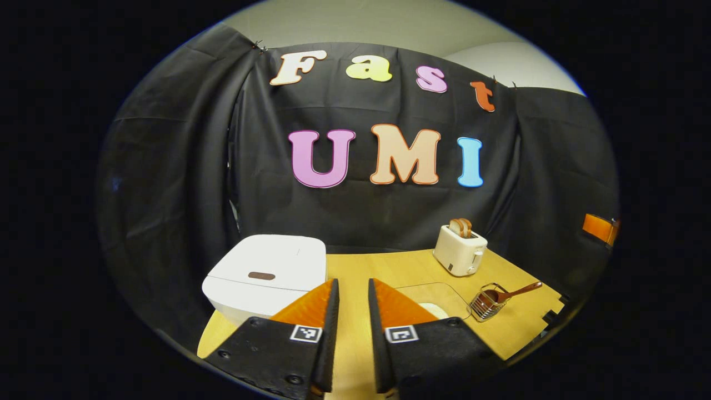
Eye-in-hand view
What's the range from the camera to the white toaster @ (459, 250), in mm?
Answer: 491 millimeters.
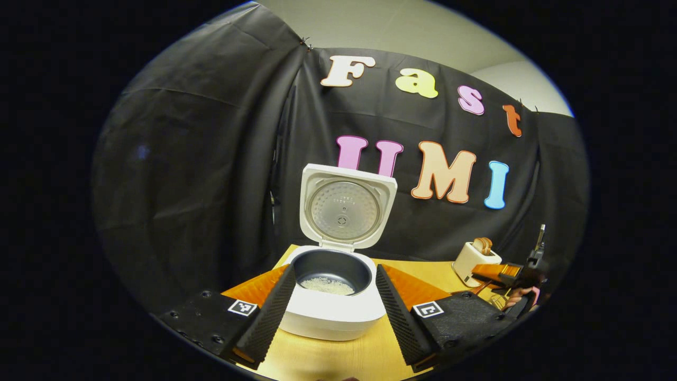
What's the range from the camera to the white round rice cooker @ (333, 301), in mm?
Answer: 246 millimeters.
